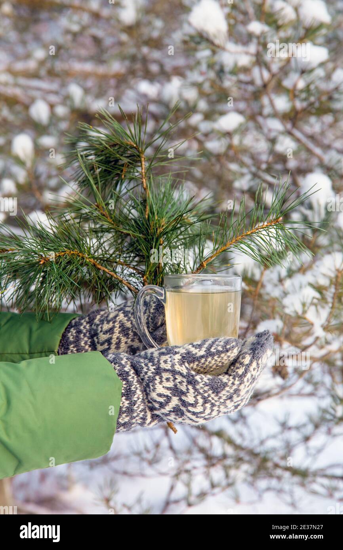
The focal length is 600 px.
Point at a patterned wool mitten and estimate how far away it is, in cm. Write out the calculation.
Pixel: (188, 380)
Edges: (122, 398), (269, 355)
Apparent span = sqrt((269 - 122)^2 + (398 - 355)^2) = 153 px
Physical span ≈ 17.0 cm
Distance from the camera = focal length * physical span / apparent span = 600 * 17.0 / 153 = 66.7 cm
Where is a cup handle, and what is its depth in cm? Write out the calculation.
Pixel: (141, 315)
Edges: (143, 343), (150, 284)
Apparent span = sqrt((150 - 143)^2 + (343 - 284)^2) = 59 px
Physical span ≈ 7.3 cm
Distance from the camera = focal length * physical span / apparent span = 600 * 7.3 / 59 = 74.2 cm
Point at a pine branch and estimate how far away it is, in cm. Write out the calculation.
Pixel: (262, 228)
Edges: (193, 272), (313, 192)
Apparent span = sqrt((313 - 193)^2 + (272 - 192)^2) = 144 px
Physical span ≈ 17.6 cm
Distance from the camera = focal length * physical span / apparent span = 600 * 17.6 / 144 = 73.3 cm
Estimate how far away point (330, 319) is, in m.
1.115
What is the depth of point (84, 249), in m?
0.733
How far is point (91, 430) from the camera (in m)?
0.655
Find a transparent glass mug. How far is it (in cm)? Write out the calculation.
Pixel: (193, 308)
Edges: (135, 317), (240, 300)
Apparent span = sqrt((240 - 135)^2 + (317 - 300)^2) = 106 px
Physical span ≈ 12.2 cm
Distance from the camera = focal length * physical span / apparent span = 600 * 12.2 / 106 = 69.1 cm
